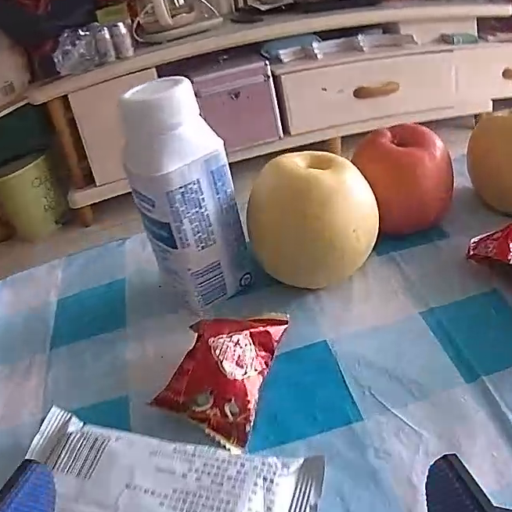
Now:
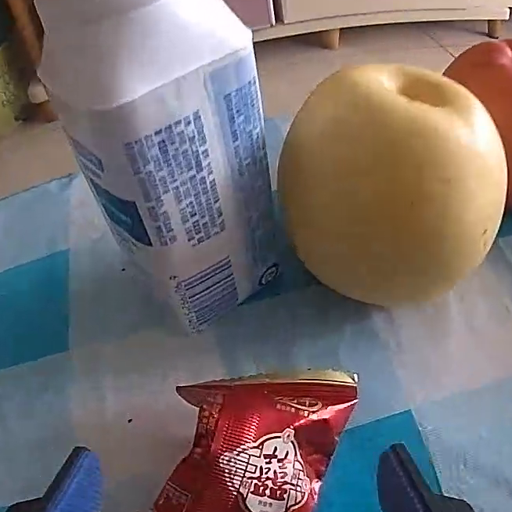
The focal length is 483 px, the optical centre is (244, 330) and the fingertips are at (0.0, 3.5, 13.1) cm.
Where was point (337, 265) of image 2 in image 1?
[279, 266]
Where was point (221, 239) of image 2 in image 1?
[214, 249]
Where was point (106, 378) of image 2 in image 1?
[148, 339]
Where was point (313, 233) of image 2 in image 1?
[264, 248]
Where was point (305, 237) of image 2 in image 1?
[261, 252]
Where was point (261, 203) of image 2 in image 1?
[235, 231]
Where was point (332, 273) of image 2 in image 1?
[278, 271]
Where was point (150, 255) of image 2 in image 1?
[177, 256]
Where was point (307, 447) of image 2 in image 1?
[258, 346]
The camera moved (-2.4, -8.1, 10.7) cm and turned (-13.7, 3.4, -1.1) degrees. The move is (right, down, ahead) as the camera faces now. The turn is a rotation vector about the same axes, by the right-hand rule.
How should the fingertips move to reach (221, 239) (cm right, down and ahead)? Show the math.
In image 1: (214, 249)
Lens distortion: small
Corrected for the turn = (214, 249) rotated by (13.7, -3.4, 1.1) degrees = (185, 121)
Shift in y = 121 − 239 = -118 px
Pixels from centre = 121 − 330 = -209 px
Depth = (focal length × move down − pixels from centre × move ahead) / shift = (483 × (-8.1) − (-209) × 10.7) / (-118) = (-3912.3 − (-2236.3)) / (-118) = -1676 / (-118) = 14.2 cm
Right of the camera = (x − centre x) × depth / focal length = (221 − 244) × 14.2 / 483 = -0.7 cm
Down from the camera = (y − centre y) × depth / focal length = (239 − 330) × 14.2 / 483 = -2.7 cm
Offset = (right, down, depth) − fingertips = (-0.7, -2.7, 14.2) − (0.0, 3.5, 13.1) = (-0.7, -6.2, 1.1) cm
Between the fingers? no
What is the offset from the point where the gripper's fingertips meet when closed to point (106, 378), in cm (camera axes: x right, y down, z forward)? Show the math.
In image 1: (148, 339)
Lens distortion: small
Corrected for the turn = (148, 339) rotated by (13.7, -3.4, 1.1) degrees = (116, 219)
Shift in y = 219 − 378 = -159 px
Pixels from centre = 219 − 330 = -111 px
Depth = (focal length × move down − pixels from centre × move ahead) / shift = (483 × (-8.1) − (-111) × 10.7) / (-159) = (-3912.3 − (-1187.7)) / (-159) = -2724.6 / (-159) = 17.1 cm
Right of the camera ≈ -5.1 cm
Down from the camera ≈ 1.8 cm
Offset = (right, down, depth) − fingertips = (-5.1, 1.8, 17.1) − (0.0, 3.5, 13.1) = (-5.1, -1.7, 4.0) cm
Between the fingers? no
